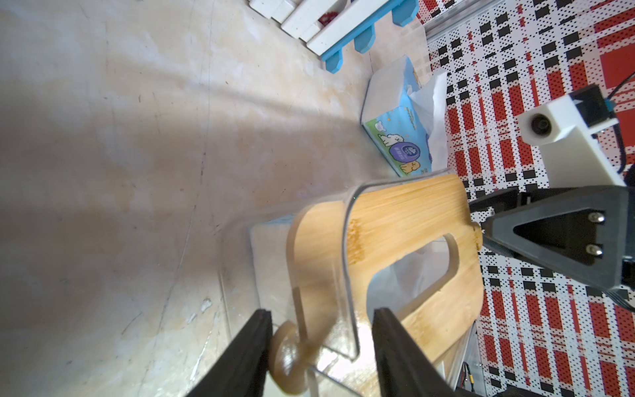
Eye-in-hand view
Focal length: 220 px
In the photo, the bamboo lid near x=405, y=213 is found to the right of the gripper.
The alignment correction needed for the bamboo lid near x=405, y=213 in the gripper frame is 4.9 centimeters right and 2.2 centimeters up.
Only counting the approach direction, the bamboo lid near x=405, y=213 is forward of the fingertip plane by 4.8 centimeters.
